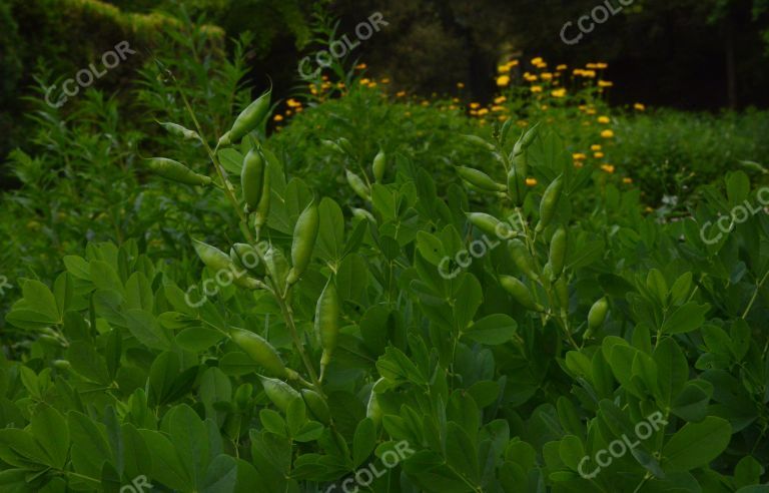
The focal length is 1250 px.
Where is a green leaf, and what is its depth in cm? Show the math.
Position in the image: (696, 444)
Opposite edges: (662, 464), (730, 425)
Size in pixels = √((730 - 662)² + (464 - 425)²) = 78 px
Physical size ≈ 3.9 cm
Depth = focal length × physical size / size in pixels = 1250 × 3.9 / 78 = 62.5 cm
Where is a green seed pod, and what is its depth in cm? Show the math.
Position in the image: (327, 322)
Opposite edges: (321, 374), (329, 279)
Size in pixels = √((329 - 321)² + (374 - 279)²) = 95 px
Physical size ≈ 5.0 cm
Depth = focal length × physical size / size in pixels = 1250 × 5.0 / 95 = 65.8 cm
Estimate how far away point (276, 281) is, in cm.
65.3
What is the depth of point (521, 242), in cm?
74.2
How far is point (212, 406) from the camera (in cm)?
72.5
